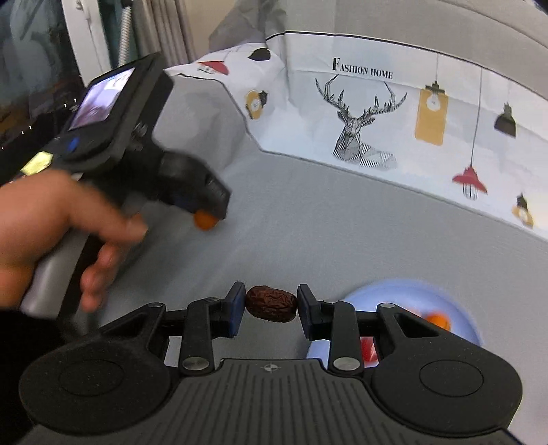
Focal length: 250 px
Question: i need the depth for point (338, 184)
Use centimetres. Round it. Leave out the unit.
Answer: 41

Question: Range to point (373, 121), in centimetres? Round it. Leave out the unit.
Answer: 45

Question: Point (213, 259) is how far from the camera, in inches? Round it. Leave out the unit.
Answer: 13

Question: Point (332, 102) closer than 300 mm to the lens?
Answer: No.

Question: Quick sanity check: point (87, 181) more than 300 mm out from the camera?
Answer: No.

